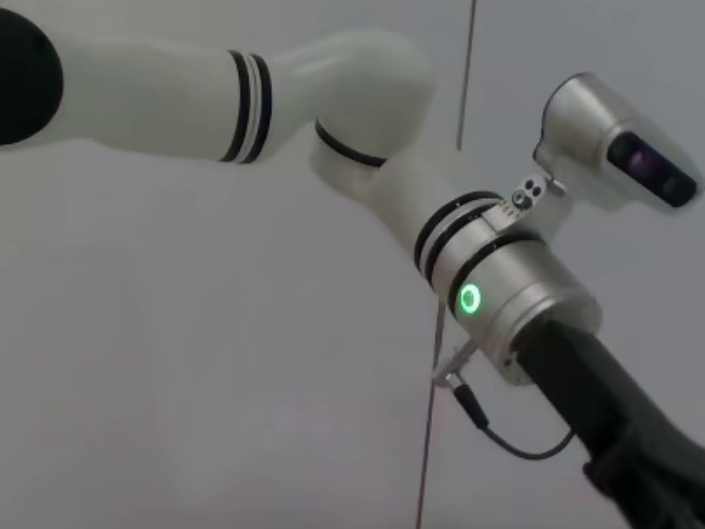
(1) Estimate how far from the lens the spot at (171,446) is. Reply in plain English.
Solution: In camera coordinates, the spot at (171,446) has a depth of 33.4 inches.
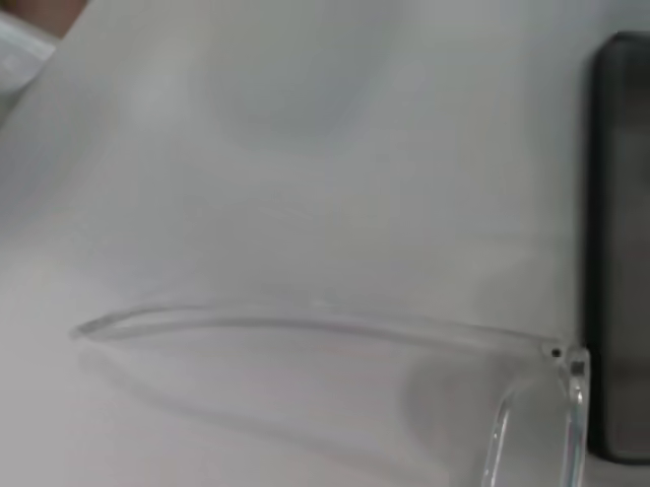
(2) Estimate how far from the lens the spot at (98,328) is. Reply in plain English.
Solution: In camera coordinates, the spot at (98,328) has a depth of 8.4 inches.
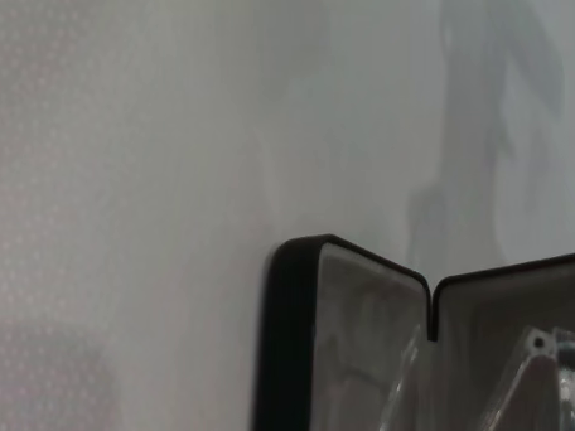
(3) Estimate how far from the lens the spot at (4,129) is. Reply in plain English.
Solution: In camera coordinates, the spot at (4,129) has a depth of 5.8 inches.
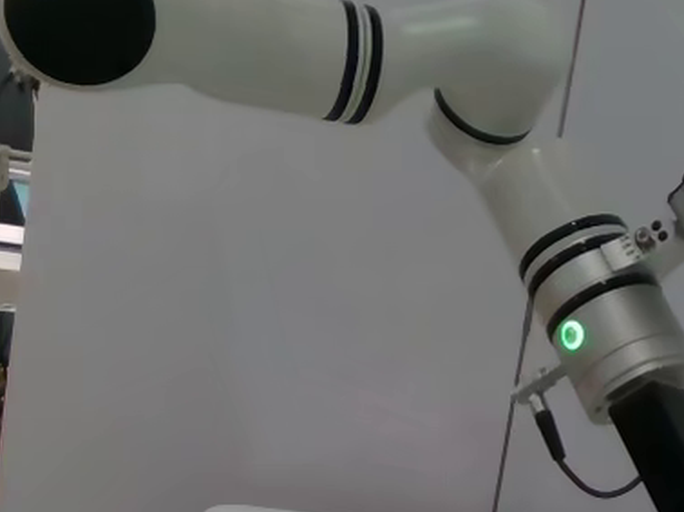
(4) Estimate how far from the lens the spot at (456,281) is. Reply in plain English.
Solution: In camera coordinates, the spot at (456,281) has a depth of 33.2 inches.
